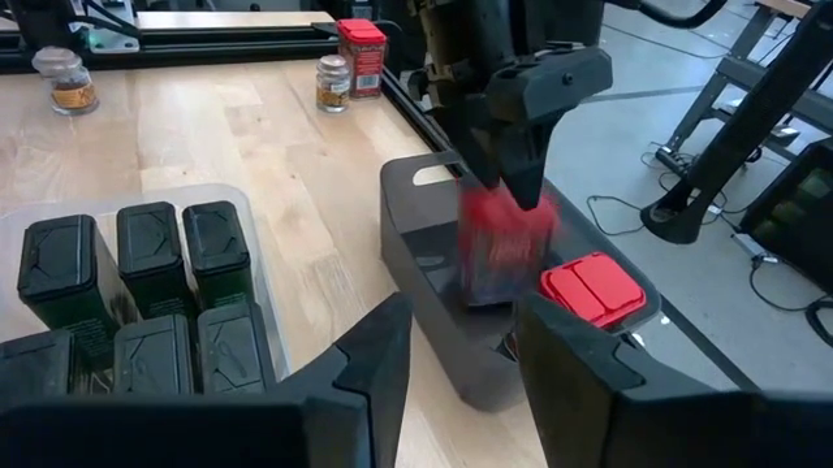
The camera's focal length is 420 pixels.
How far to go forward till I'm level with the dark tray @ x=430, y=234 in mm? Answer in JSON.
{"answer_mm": 280}

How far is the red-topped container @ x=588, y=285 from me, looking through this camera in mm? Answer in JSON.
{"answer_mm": 275}

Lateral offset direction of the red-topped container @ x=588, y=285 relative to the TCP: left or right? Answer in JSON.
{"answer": "right"}

